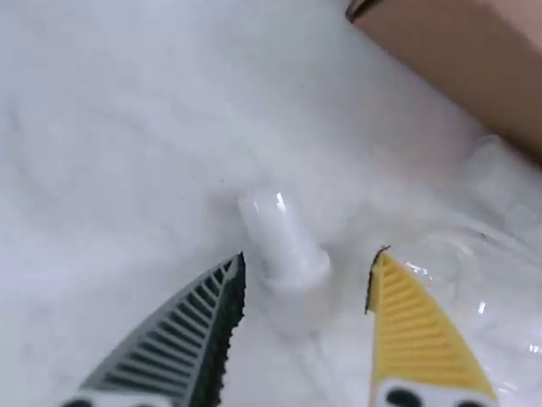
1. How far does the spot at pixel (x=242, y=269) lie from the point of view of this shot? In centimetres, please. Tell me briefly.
In camera coordinates, the spot at pixel (x=242, y=269) has a depth of 12.1 cm.
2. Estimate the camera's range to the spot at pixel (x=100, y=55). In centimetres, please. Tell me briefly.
The spot at pixel (x=100, y=55) appears at a camera distance of 12.2 cm.
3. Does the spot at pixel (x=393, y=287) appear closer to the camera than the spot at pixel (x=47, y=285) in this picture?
Yes
